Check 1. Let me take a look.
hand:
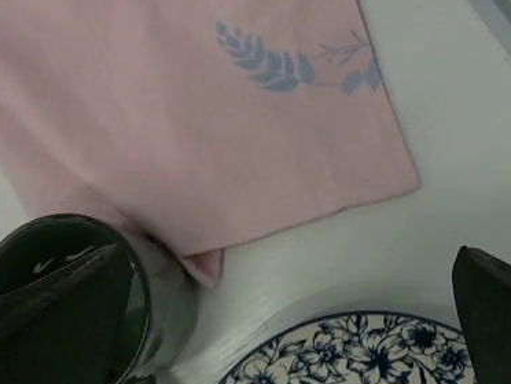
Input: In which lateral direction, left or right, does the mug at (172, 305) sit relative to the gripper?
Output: Left
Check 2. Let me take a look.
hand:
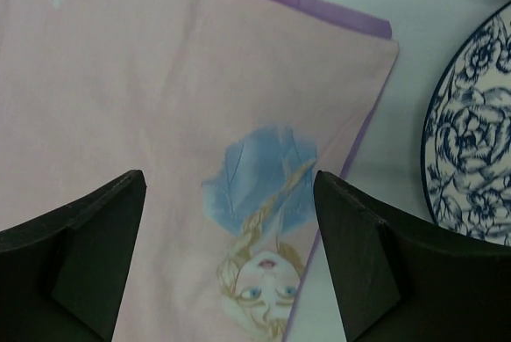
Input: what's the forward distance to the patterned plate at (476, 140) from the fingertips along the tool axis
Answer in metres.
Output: 0.055 m
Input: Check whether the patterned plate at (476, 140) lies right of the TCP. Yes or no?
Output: Yes
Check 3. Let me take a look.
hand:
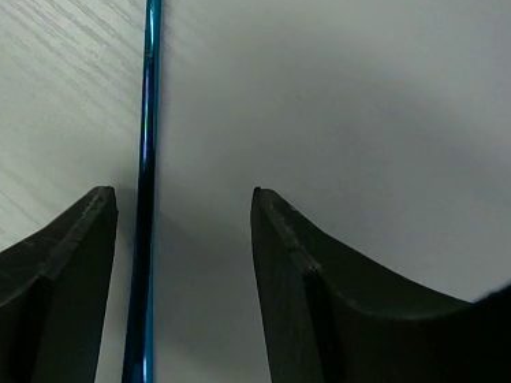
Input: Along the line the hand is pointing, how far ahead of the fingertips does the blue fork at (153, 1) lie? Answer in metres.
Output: 0.039 m
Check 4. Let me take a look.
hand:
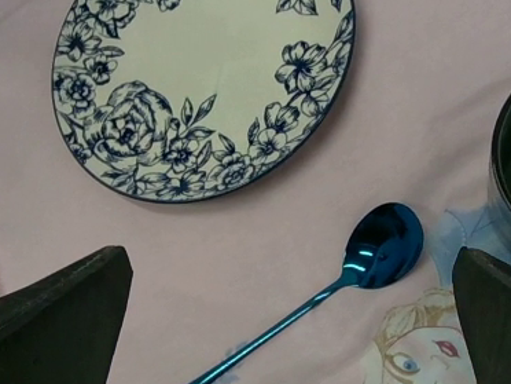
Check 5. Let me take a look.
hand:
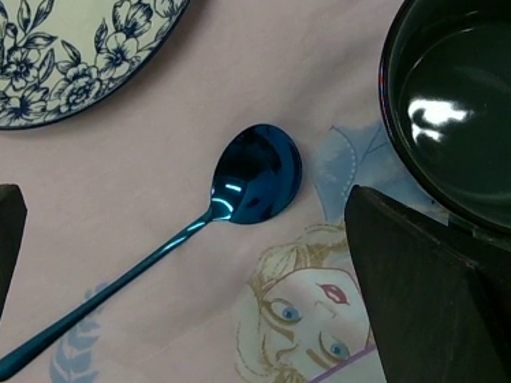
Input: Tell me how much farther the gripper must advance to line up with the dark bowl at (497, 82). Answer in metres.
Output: 0.075 m
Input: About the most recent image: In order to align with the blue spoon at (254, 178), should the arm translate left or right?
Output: Right
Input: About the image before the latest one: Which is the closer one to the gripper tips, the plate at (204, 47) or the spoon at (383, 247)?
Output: The spoon
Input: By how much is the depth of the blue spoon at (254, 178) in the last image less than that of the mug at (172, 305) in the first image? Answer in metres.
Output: 0.039 m
